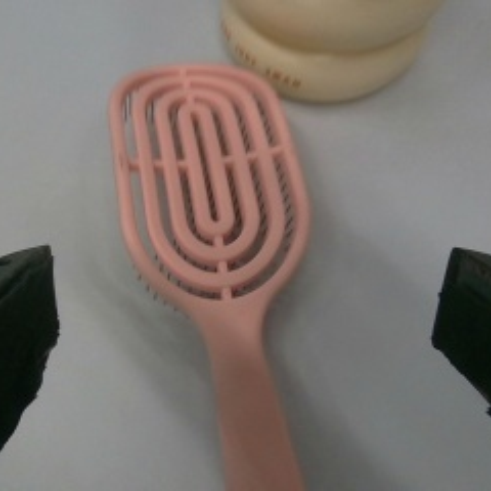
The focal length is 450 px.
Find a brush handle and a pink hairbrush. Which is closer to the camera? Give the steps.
Brush handle: pixel (262, 469), depth ≈ 13.9 cm
Pink hairbrush: pixel (213, 199), depth ≈ 17.3 cm
Compare the depths: 13.9 < 17.3
Closer: brush handle
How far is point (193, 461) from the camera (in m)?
0.166
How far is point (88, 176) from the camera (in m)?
0.213
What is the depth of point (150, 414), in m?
0.173
